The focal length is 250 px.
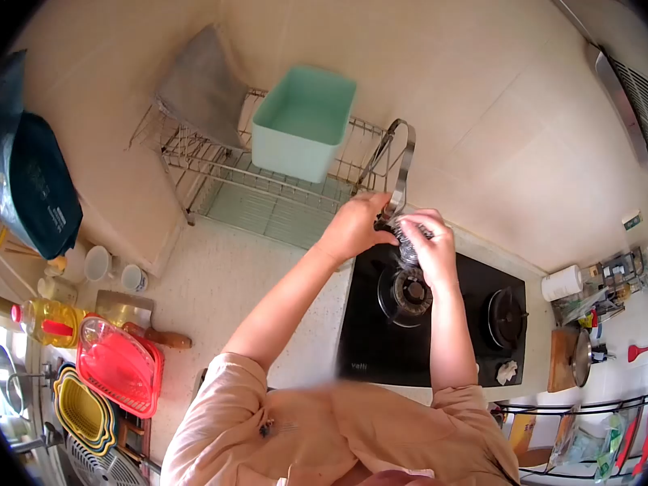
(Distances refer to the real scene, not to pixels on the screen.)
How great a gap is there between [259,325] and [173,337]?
1.070 feet

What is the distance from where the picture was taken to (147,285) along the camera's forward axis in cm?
49.5

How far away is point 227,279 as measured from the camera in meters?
0.561

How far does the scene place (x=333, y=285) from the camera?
0.632 metres

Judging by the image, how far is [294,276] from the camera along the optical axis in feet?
1.059

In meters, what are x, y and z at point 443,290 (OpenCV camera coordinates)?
(0.164, 0.065, 0.309)

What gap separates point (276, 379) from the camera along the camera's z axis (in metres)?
0.509

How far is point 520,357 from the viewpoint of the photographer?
69.1 cm

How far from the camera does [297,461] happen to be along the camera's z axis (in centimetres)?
16.7

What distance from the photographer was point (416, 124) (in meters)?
0.616

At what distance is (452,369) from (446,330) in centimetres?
6.8

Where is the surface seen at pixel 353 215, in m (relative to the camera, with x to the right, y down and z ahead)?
(0.040, -0.037, 0.327)

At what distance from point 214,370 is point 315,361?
0.322 metres

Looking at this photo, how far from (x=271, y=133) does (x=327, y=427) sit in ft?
1.261

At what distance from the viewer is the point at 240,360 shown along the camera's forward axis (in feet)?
0.927

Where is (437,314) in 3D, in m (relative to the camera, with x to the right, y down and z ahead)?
(0.167, 0.105, 0.328)

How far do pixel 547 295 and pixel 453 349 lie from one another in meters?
1.043

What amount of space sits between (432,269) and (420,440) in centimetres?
22.3
